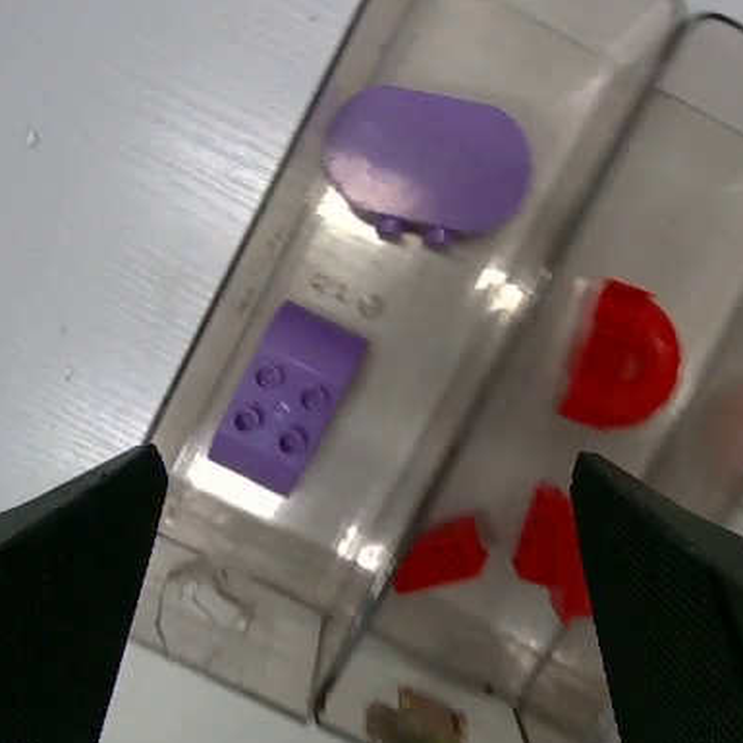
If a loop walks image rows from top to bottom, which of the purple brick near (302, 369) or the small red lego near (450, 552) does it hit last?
The small red lego.
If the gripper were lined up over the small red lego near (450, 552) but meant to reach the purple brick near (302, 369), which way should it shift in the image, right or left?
Left.
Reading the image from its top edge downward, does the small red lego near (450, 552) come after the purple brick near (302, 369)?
Yes.
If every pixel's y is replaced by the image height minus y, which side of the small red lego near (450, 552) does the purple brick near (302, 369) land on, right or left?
Left.
